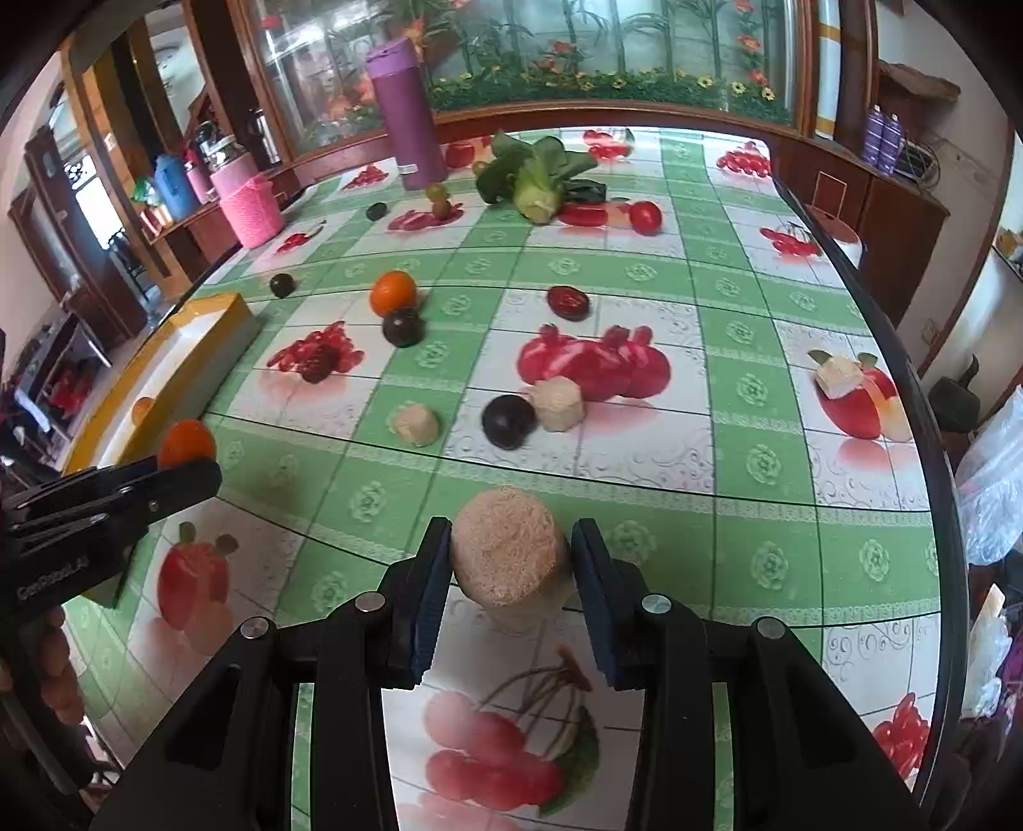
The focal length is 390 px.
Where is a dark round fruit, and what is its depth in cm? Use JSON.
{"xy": [509, 417], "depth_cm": 18.2}
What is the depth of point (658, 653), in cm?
6.2
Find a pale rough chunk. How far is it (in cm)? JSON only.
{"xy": [555, 399], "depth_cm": 18.5}
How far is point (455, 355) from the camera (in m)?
0.237
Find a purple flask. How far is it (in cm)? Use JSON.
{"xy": [399, 96], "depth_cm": 33.6}
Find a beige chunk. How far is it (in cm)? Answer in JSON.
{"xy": [417, 425], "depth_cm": 19.3}
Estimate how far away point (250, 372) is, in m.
0.267
